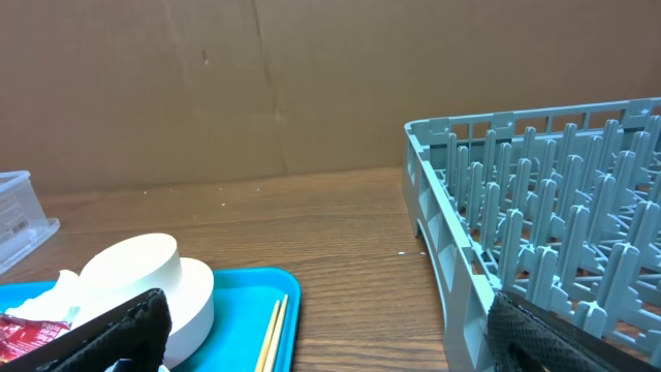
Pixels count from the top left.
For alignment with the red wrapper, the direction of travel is left.
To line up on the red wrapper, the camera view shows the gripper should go down.
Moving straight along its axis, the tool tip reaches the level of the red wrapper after fifteen centimetres.
